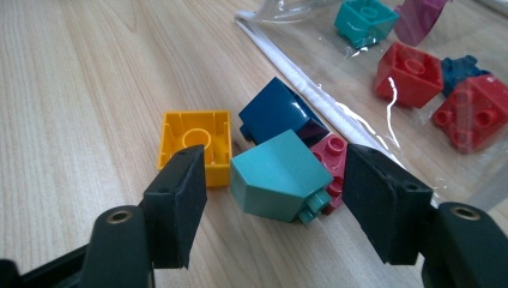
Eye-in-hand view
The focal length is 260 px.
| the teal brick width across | 4.1cm. |
